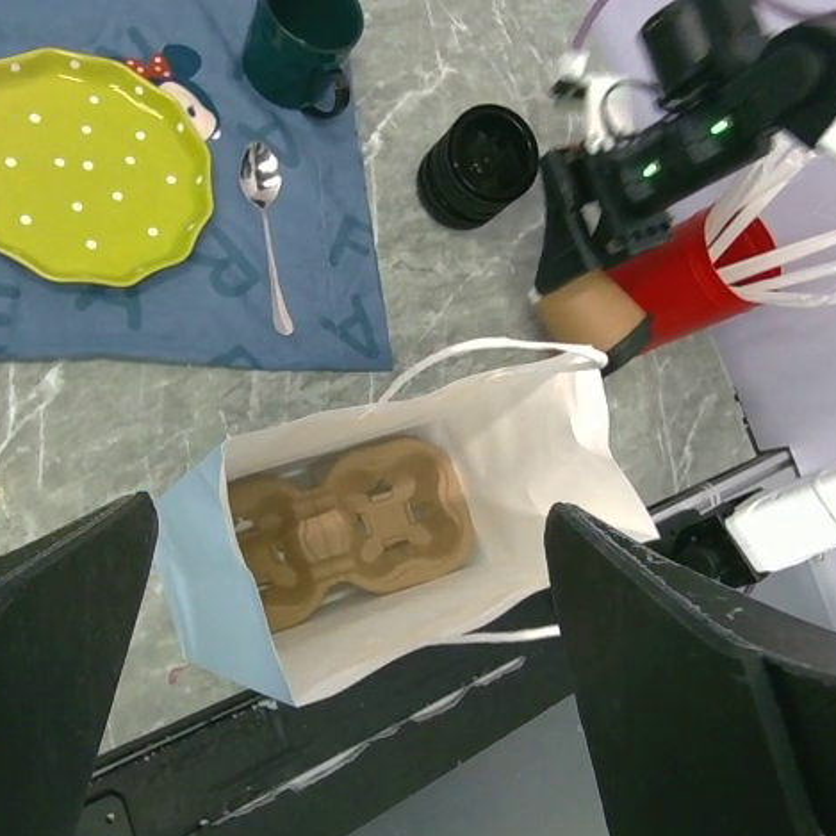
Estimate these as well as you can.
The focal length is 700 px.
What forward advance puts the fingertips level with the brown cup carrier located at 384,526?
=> Roughly 8.2 in.
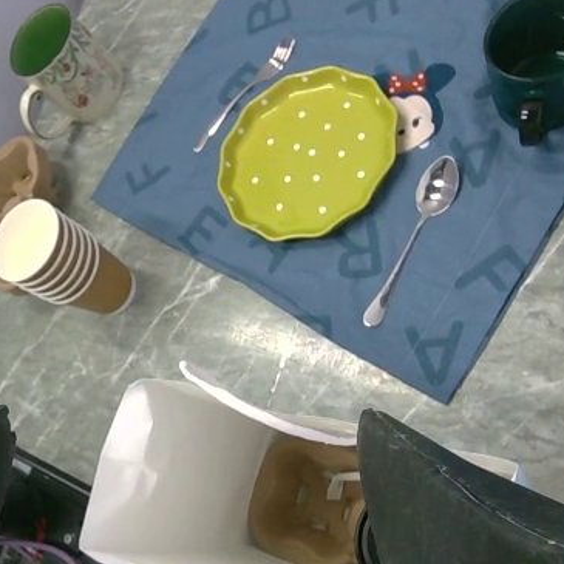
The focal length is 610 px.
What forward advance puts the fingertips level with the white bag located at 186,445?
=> Roughly 5.1 in.
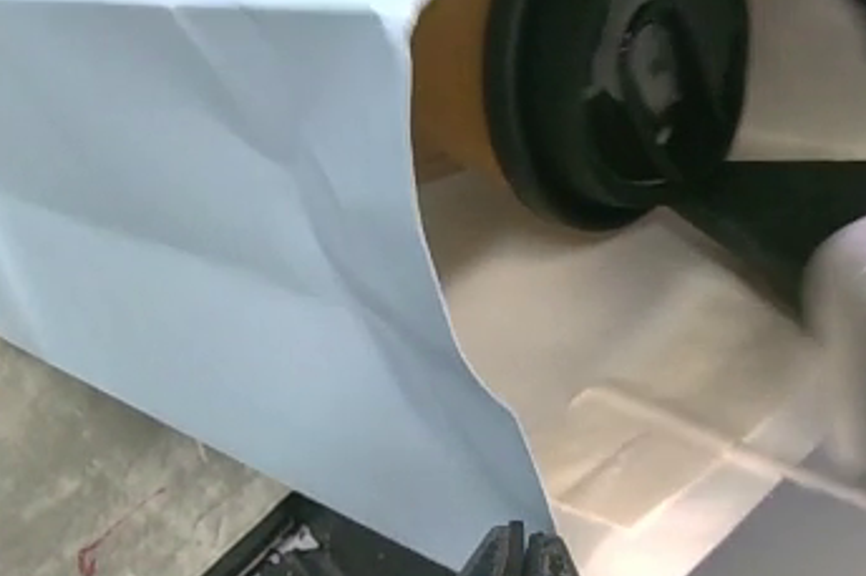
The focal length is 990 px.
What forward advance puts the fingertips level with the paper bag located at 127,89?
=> Roughly 2.6 in.
